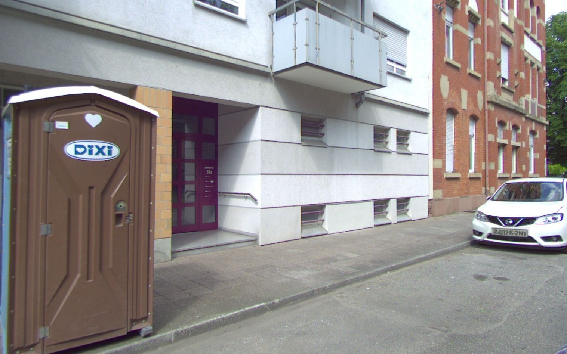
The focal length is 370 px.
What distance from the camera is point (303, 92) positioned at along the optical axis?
28.0 ft

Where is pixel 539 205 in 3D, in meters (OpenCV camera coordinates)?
(5.21, 0.57, 7.83)

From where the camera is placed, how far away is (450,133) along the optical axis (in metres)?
14.6

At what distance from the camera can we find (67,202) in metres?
2.97

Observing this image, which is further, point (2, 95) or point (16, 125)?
point (2, 95)

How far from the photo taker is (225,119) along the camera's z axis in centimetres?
857

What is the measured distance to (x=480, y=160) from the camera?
1626 cm

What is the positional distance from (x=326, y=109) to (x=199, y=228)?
4093 millimetres

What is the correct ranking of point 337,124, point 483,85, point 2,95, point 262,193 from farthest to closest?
point 483,85
point 337,124
point 262,193
point 2,95

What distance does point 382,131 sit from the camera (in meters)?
11.2

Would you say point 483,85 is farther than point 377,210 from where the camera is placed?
Yes

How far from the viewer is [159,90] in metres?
6.10

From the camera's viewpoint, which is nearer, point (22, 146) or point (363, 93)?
point (22, 146)

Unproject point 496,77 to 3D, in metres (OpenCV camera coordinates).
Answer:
(9.48, -4.27, 16.98)

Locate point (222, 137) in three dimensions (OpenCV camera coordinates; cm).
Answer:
(-143, -89, 864)

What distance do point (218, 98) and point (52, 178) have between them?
4.37 meters

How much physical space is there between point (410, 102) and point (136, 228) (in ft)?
30.8

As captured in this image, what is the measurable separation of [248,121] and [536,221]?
613 centimetres

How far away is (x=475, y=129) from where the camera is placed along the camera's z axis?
1635 centimetres

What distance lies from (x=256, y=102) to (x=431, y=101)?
787 cm

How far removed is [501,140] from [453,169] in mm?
4839

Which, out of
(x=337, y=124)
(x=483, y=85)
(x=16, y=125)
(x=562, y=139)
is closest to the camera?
(x=16, y=125)

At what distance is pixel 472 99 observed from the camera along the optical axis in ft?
50.9
